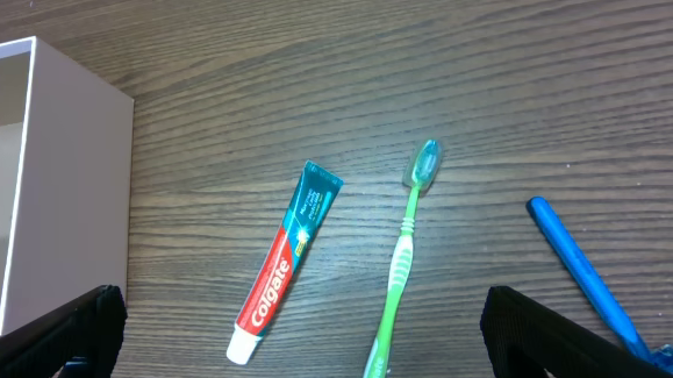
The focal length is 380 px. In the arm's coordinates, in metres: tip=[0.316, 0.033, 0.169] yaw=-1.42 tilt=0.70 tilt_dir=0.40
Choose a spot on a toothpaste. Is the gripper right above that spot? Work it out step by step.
Toothpaste: pixel (317, 187)
Going straight down, the gripper lands at: (349, 281)
Offset right in the picture: about -0.020 m
Offset up in the picture: about 0.065 m
Picture right, in the arm's axes = (cos(yaw), sin(yaw)) = (cos(-1.42), sin(-1.42)) = (0.150, -0.989)
Picture up, in the arm's axes = (-sin(yaw), cos(yaw)) = (0.989, 0.150)
Move = offset right * picture right + offset up * picture up = -0.020 * (0.150, -0.989) + 0.065 * (0.989, 0.150) = (0.061, 0.030) m
Goal = tip + move = (0.316, 0.033) + (0.061, 0.030) = (0.377, 0.063) m
Distance to move = sqrt(0.061^2 + 0.030^2) = 0.068 m
Lined up (within 0.02 m)? 0.068 >= 0.02, so no
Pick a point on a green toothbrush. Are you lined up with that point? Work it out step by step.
Green toothbrush: pixel (421, 171)
Going straight down, the gripper lands at: (349, 281)
Offset right in the picture: about 0.050 m
Offset up in the picture: about 0.072 m
Picture right, in the arm's axes = (cos(yaw), sin(yaw)) = (cos(-1.42), sin(-1.42)) = (0.150, -0.989)
Picture up, in the arm's axes = (-sin(yaw), cos(yaw)) = (0.989, 0.150)
Move = offset right * picture right + offset up * picture up = 0.050 * (0.150, -0.989) + 0.072 * (0.989, 0.150) = (0.079, -0.039) m
Goal = tip + move = (0.316, 0.033) + (0.079, -0.039) = (0.395, -0.006) m
Distance to move = sqrt(0.079^2 + (-0.039)^2) = 0.088 m
Lined up (within 0.02 m)? 0.088 >= 0.02, so no
